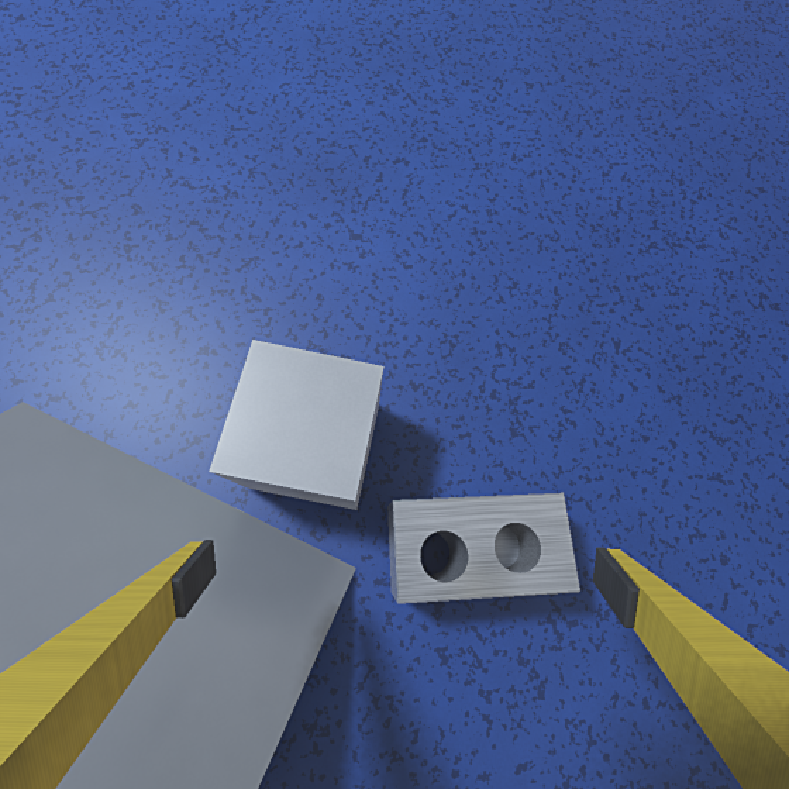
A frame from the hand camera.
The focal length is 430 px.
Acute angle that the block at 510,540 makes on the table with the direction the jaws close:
4 deg
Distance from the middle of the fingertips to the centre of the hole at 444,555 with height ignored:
17 mm
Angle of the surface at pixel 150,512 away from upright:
56 deg
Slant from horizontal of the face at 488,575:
0 deg
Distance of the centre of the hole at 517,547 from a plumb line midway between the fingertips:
42 mm
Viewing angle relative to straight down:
19 deg
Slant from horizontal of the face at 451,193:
0 deg
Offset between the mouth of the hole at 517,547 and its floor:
20 mm
